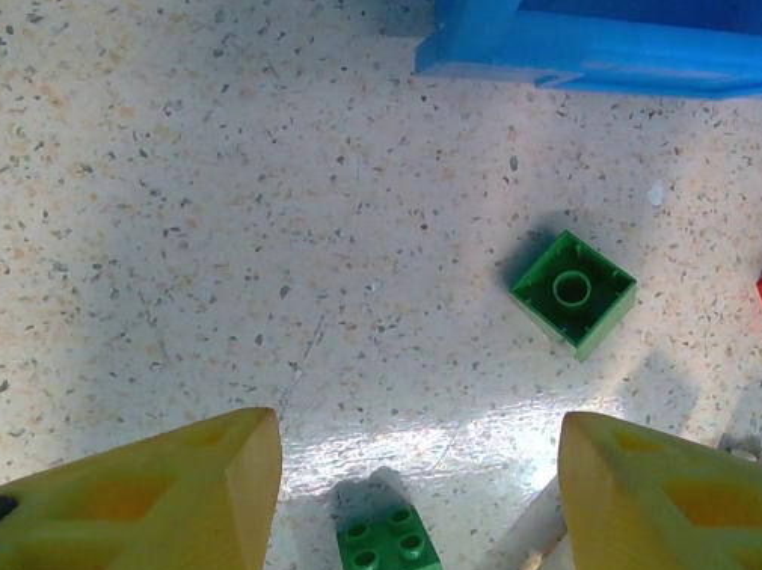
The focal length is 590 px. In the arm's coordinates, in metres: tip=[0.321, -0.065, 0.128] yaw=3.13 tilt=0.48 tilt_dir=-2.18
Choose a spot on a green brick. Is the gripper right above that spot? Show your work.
Green brick: at (575, 293)
Going straight down, the gripper lands at: (325, 299)
Gap right in the image: about 0.088 m
Gap up in the image: about 0.001 m
Image right, in the arm's axes = (cos(yaw), sin(yaw)) = (cos(3.13), sin(3.13)) = (-1.000, 0.012)
Image up, in the arm's axes = (-sin(yaw), cos(yaw)) = (-0.012, -1.000)
Move = gap right * image right + gap up * image up = 0.088 * (-1.000, 0.012) + 0.001 * (-0.012, -1.000) = (-0.088, 0.000) m
Goal = tip + move = (0.321, -0.065) + (-0.088, 0.000) = (0.233, -0.065) m
Distance to move = sqrt((-0.088)^2 + 0.000^2) = 0.088 m
Lined up (within 0.02 m)? 0.088 >= 0.02, so no
